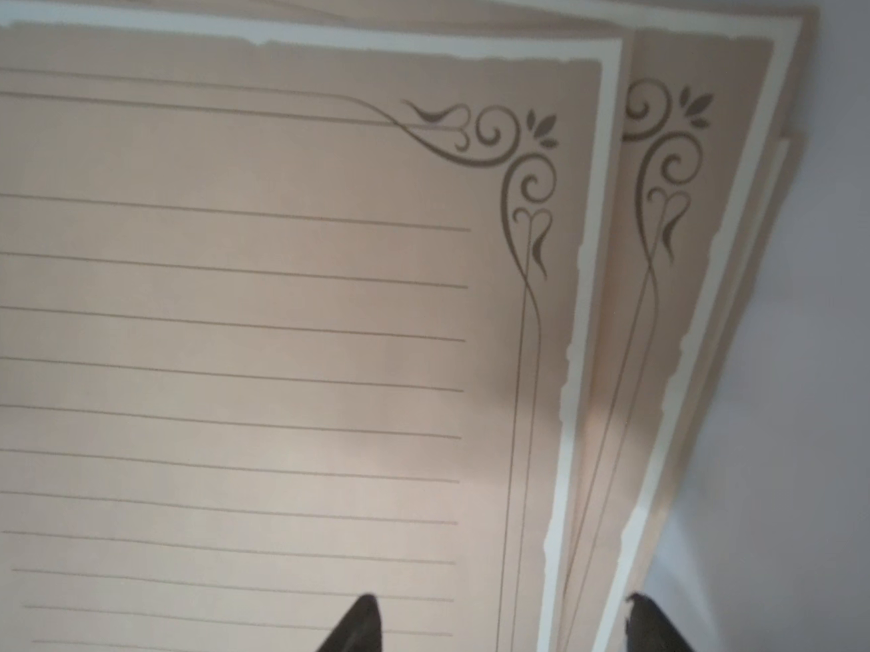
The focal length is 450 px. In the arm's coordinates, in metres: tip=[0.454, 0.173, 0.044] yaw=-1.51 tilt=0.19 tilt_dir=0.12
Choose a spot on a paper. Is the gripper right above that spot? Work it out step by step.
Paper: pixel (223, 370)
Spot straight below the gripper: (505, 528)
Gap right in the picture ≈ -0.070 m
Gap up in the picture ≈ 0.041 m
Picture right, in the arm's axes = (cos(yaw), sin(yaw)) = (cos(-1.51), sin(-1.51)) = (0.061, -0.998)
Picture up, in the arm's axes = (-sin(yaw), cos(yaw)) = (0.998, 0.061)
Move = gap right * picture right + gap up * picture up = -0.070 * (0.061, -0.998) + 0.041 * (0.998, 0.061) = (0.037, 0.072) m
New position = tip + move = (0.454, 0.173) + (0.037, 0.072) = (0.491, 0.245) m
Length of the move = sqrt(0.037^2 + 0.072^2) = 0.081 m
Lined up (within 0.02 m)? 0.081 >= 0.02, so no
